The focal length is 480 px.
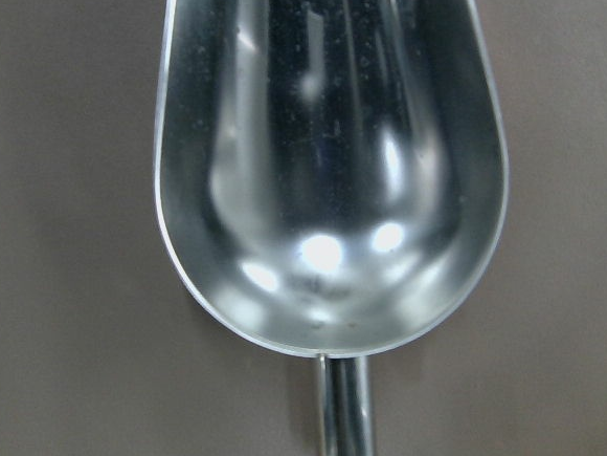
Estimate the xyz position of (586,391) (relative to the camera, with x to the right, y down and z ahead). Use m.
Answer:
(0.117, 0.067, 0.200)

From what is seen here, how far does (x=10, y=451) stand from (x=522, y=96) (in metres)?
0.239

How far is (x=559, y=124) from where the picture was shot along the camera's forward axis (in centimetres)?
17.9

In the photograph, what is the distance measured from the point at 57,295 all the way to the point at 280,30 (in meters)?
0.125

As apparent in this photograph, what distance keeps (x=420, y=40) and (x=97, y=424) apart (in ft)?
0.615

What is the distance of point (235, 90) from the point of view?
0.527 feet

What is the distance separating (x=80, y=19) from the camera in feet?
0.534

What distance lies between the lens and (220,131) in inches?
6.34

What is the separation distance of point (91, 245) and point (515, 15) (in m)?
0.174

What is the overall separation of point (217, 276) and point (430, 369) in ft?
0.316

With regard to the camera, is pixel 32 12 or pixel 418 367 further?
pixel 418 367

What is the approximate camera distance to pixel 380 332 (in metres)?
0.157

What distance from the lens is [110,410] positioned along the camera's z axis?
191mm

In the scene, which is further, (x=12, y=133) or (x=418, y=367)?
(x=418, y=367)

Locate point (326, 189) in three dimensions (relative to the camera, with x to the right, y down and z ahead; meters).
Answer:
(0.008, -0.013, 0.163)

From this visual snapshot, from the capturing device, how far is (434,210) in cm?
16.6

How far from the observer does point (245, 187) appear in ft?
0.530

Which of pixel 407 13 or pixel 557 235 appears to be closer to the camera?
pixel 407 13

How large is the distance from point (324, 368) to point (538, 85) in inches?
5.16

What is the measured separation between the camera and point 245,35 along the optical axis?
158 mm

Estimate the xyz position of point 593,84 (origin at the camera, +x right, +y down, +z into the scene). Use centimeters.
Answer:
(10.7, -5.3, 17.7)
